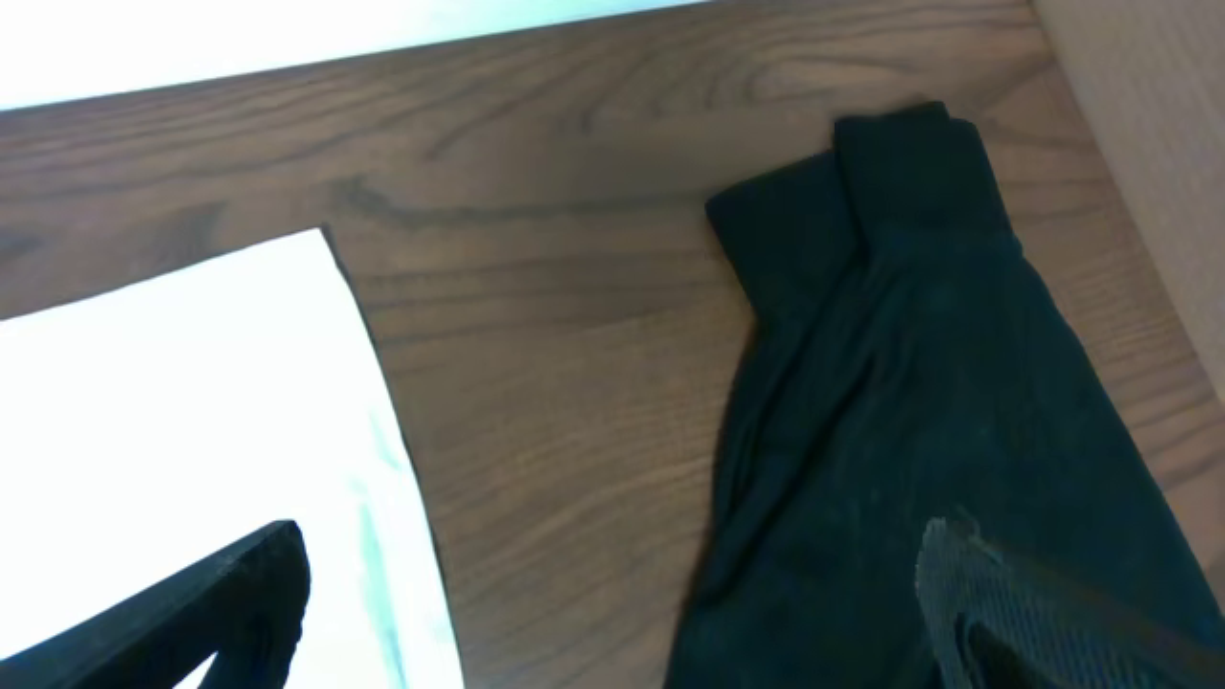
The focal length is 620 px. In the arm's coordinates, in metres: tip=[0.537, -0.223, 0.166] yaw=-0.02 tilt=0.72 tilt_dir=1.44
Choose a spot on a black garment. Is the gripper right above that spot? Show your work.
Black garment: at (900, 383)
Going straight down, the gripper lands at: (567, 540)
Error right in the picture ≈ 0.152 m
Error up in the picture ≈ 0.069 m
Picture right, in the arm's axes = (cos(yaw), sin(yaw)) = (cos(-0.02), sin(-0.02)) = (1.000, -0.020)
Picture up, in the arm's axes = (-sin(yaw), cos(yaw)) = (0.020, 1.000)
Move = error right × picture right + error up × picture up = 0.152 × (1.000, -0.020) + 0.069 × (0.020, 1.000) = (0.153, 0.066) m
Target = tip + move = (0.537, -0.223) + (0.153, 0.066) = (0.690, -0.157) m
Distance to move = √(0.153² + 0.066²) = 0.167 m
Lined up (within 0.02 m)? 0.167 ≥ 0.02, so no
